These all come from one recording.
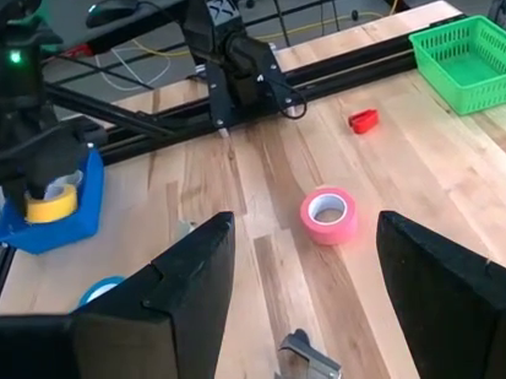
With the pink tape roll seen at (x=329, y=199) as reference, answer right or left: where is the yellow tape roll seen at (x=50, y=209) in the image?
Left.
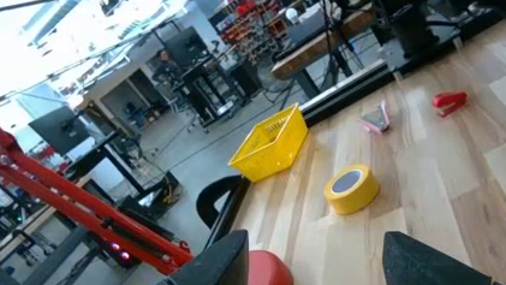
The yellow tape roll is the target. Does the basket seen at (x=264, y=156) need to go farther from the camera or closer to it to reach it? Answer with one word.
Closer.
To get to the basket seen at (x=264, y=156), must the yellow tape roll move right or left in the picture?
Left.
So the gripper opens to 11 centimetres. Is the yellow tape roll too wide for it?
No.
